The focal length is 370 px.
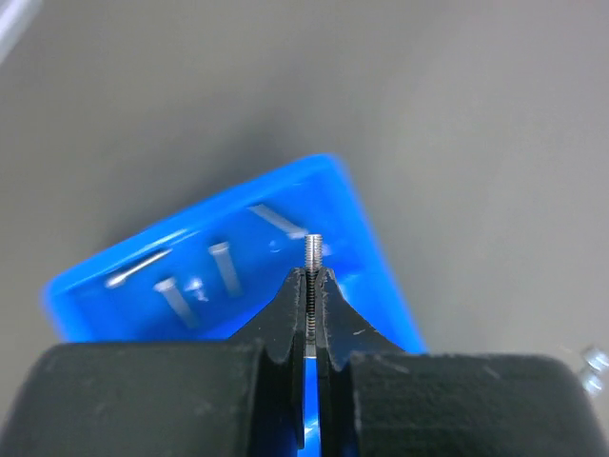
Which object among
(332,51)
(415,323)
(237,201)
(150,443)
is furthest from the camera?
(415,323)

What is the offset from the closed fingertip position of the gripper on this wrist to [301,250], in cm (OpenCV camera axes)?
(-0.8, 0.0, 18.0)

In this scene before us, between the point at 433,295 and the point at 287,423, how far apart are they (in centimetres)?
32.4

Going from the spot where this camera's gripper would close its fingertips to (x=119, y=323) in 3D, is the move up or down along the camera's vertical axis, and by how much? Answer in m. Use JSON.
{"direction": "down", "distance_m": 0.052}

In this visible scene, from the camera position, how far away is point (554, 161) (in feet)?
1.267

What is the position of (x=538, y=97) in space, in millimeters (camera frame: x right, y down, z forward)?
(237, -136, 381)

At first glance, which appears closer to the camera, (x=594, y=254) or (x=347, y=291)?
(x=347, y=291)

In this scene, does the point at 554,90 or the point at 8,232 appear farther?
the point at 554,90

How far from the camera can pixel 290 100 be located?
0.329 metres

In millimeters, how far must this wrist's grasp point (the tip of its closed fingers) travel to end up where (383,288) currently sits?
125

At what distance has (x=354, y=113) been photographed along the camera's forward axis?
0.341 m

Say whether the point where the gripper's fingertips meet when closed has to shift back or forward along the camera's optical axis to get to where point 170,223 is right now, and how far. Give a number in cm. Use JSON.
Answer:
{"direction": "forward", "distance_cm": 8.3}

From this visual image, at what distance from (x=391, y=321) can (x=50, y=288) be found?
224 millimetres

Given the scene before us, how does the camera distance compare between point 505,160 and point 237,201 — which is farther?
point 505,160

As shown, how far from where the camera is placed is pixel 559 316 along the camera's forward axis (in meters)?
0.392

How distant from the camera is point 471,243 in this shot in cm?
36.8

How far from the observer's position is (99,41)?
0.296 m

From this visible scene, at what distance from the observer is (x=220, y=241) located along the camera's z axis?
314 mm

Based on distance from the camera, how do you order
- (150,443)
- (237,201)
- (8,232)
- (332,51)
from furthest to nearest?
(332,51)
(8,232)
(237,201)
(150,443)

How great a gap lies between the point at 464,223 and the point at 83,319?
0.331 meters

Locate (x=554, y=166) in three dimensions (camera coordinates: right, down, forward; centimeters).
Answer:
(25.7, -6.6, 38.6)

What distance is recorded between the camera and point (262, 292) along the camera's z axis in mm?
322

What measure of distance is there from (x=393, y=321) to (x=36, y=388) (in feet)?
0.841

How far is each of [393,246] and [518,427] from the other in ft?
1.076

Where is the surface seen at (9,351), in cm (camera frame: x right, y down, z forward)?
(-23.5, 9.6, 28.9)

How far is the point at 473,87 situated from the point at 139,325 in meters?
0.377

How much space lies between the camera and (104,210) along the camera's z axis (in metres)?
0.300
